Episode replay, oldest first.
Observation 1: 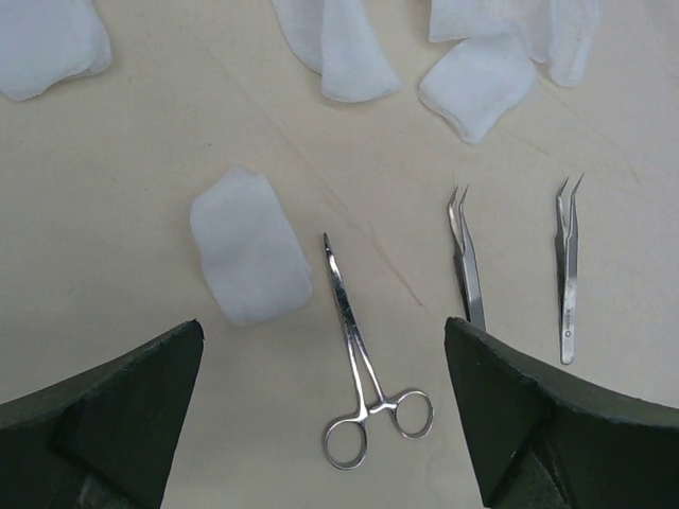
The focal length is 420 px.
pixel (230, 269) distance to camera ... 193 mm.
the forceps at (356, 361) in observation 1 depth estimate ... 219 mm.
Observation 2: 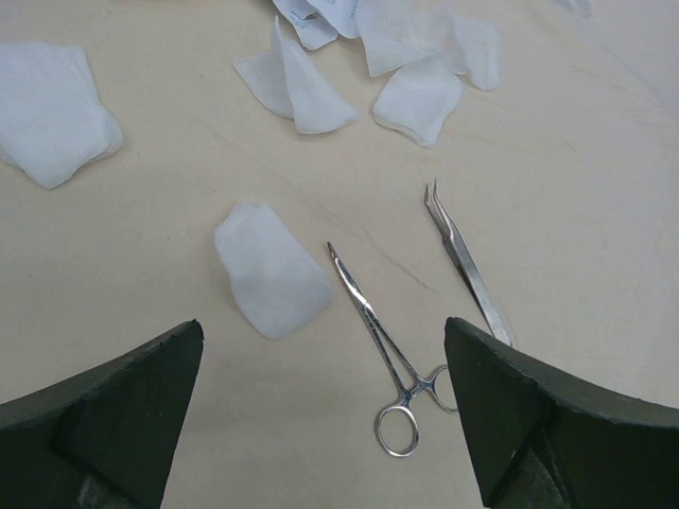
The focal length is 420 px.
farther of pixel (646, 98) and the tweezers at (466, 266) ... Pixel (646, 98).
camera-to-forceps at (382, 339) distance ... 238 mm.
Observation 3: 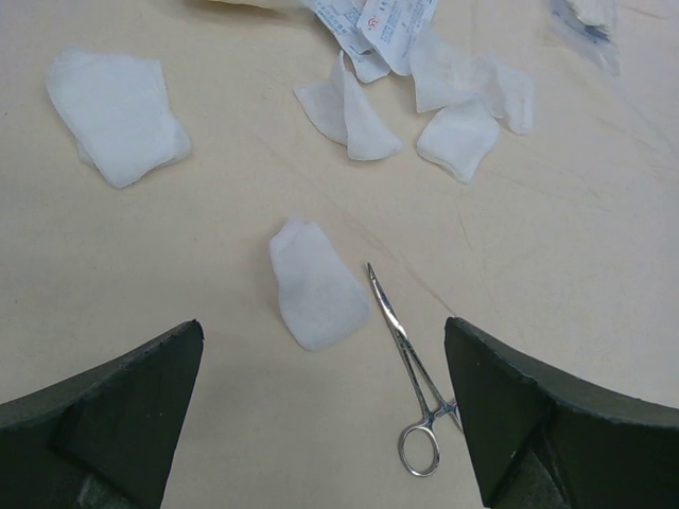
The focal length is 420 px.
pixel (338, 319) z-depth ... 234 mm.
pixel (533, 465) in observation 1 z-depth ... 83 mm.
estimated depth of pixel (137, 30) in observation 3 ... 243 mm.
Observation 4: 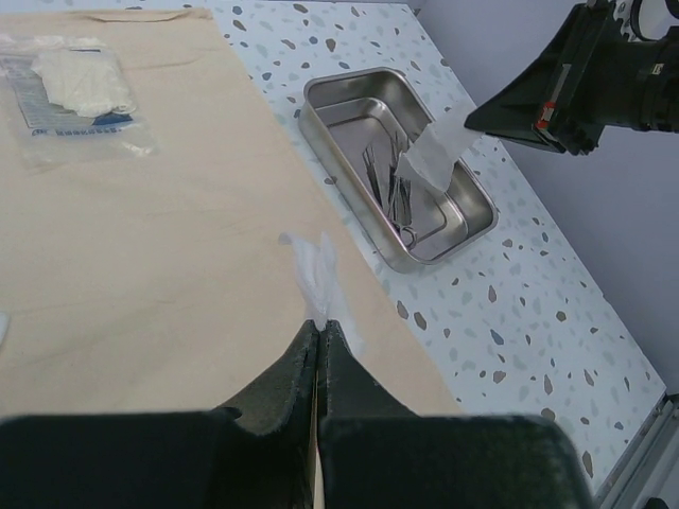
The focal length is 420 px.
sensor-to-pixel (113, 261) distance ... 322 mm.
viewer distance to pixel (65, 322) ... 292 mm.
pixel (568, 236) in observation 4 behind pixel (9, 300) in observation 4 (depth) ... 334 mm.
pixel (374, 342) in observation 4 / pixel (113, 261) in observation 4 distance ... 235 mm.
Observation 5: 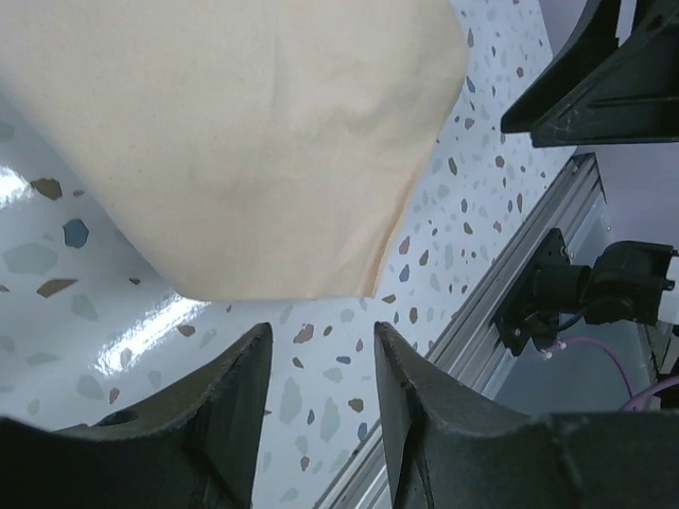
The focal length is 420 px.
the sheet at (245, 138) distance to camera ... 216 mm.
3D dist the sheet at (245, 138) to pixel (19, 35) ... 96 mm.
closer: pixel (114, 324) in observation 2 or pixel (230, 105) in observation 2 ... Pixel (114, 324) in observation 2.
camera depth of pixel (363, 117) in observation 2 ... 269 mm.
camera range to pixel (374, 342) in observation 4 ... 393 mm.
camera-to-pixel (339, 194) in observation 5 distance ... 289 mm.
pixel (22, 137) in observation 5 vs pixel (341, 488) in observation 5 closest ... Pixel (22, 137) in observation 5.
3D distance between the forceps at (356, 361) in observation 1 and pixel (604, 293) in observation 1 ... 174 mm.
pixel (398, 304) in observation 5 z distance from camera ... 389 mm.
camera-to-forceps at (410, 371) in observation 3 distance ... 245 mm.
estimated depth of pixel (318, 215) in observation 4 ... 425 mm.
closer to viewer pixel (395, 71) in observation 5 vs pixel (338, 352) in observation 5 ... Pixel (395, 71) in observation 5.
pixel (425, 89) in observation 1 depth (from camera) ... 224 mm.
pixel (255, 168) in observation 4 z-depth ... 415 mm.
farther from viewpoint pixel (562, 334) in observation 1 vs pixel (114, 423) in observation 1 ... Pixel (562, 334) in observation 1.
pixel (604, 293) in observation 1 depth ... 269 mm.
